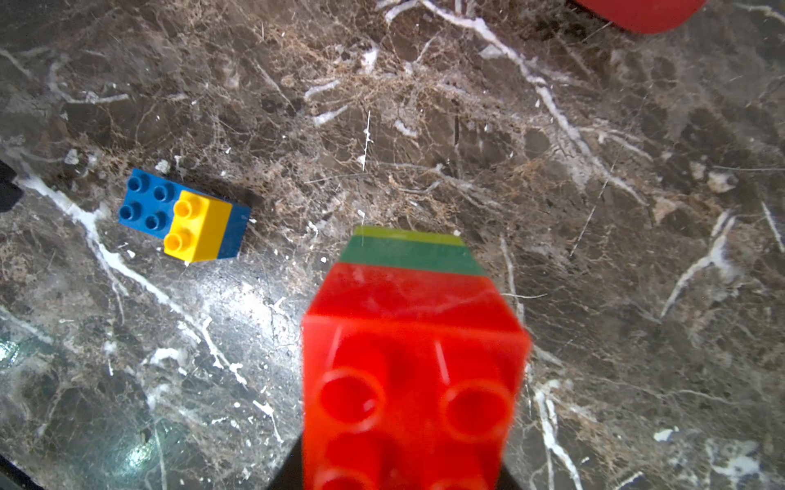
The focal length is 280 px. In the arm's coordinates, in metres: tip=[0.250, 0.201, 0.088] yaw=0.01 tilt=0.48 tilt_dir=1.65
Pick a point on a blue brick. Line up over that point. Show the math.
Blue brick: pixel (144, 203)
Where the gripper would land: (397, 331)
Error right in the picture ≈ -0.147 m
Error up in the picture ≈ 0.071 m
Picture right, in the arm's axes = (cos(yaw), sin(yaw)) = (cos(0.01), sin(0.01)) = (1.000, 0.010)
Picture up, in the arm's axes = (-sin(yaw), cos(yaw)) = (-0.010, 1.000)
Move = error right × picture right + error up × picture up = -0.147 × (1.000, 0.010) + 0.071 × (-0.010, 1.000) = (-0.148, 0.070) m
New position = tip + move = (0.250, 0.201) + (-0.148, 0.070) = (0.102, 0.271) m
Length of the move = √((-0.148)² + 0.070²) = 0.164 m
Lined up to begin with (within 0.02 m)? 0.164 ≥ 0.02, so no
